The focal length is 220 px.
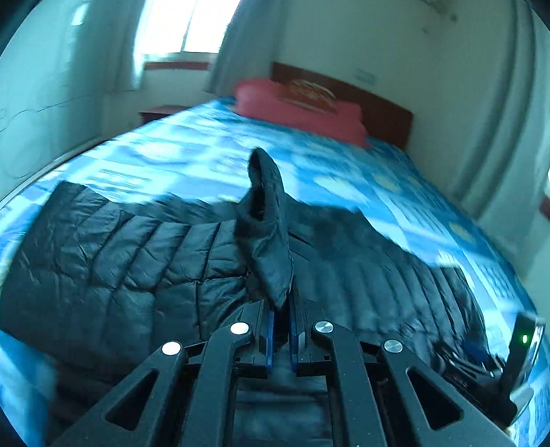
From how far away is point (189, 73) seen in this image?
141.4cm

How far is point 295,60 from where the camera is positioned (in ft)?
4.336

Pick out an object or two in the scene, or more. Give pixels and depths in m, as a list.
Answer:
- low wooden stand [158, 113]: 1.292 m

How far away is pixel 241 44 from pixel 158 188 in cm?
144.1

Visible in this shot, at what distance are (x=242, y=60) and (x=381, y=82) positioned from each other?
1.068 meters

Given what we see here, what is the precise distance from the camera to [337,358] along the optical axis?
0.193ft

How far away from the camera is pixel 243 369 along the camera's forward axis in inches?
2.45

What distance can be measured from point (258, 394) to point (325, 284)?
15.5cm

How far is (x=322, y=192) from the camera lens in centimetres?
55.4

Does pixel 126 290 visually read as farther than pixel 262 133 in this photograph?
No

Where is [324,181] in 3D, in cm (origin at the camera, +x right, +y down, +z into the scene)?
(14.0, -12.0, 61.6)

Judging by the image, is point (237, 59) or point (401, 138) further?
point (401, 138)

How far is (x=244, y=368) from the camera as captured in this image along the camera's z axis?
6.2 cm

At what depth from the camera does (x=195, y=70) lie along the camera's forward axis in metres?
1.409

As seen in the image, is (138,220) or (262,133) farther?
(262,133)

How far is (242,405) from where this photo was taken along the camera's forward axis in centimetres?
13.1

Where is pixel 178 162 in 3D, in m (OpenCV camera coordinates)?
(-0.241, -0.153, 0.502)

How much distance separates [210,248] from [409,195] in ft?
2.667
